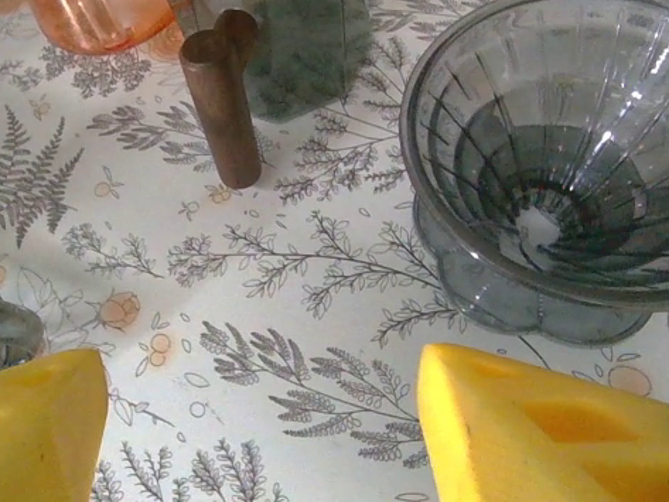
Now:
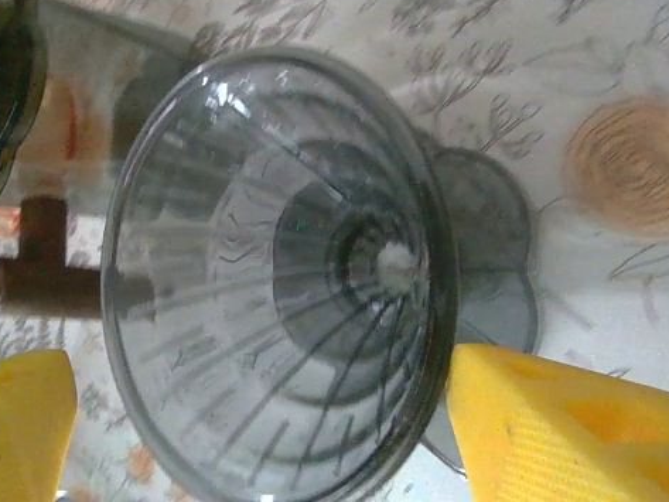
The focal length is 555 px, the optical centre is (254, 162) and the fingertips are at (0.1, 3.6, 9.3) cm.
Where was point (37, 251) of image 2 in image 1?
[238, 48]
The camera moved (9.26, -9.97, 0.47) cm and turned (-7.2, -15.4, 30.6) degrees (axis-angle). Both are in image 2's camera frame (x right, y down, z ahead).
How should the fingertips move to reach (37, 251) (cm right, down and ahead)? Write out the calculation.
Same point in image 1: (238, 48)
Lens distortion: small
With the camera's turn undone = (238, 48) rotated by (7.2, 15.4, -30.6) degrees = (306, -41)
Shift in y = -41 - 251 = -292 px
Pixels from centre = -41 - 162 = -203 px
Depth = (focal length · move down - pixels from centre · move ahead) / shift = (555 · (-9.97) - (-203) · 0.47) / (-292) = (-5533.35 - (-95.41)) / (-292) = -5437.94 / (-292) = 18.6 cm
Right of the camera = (x - centre x) · depth / focal length = (37 - 254) · 18.6 / 555 = -7.3 cm
Down from the camera = (y - centre y) · depth / focal length = (251 - 162) · 18.6 / 555 = 3.0 cm
Offset = (right, down, depth) - fingertips = (-7.3, 3.0, 18.6) - (0.1, 3.6, 9.3) = (-7.4, -0.6, 9.3) cm
Between the fingers? no
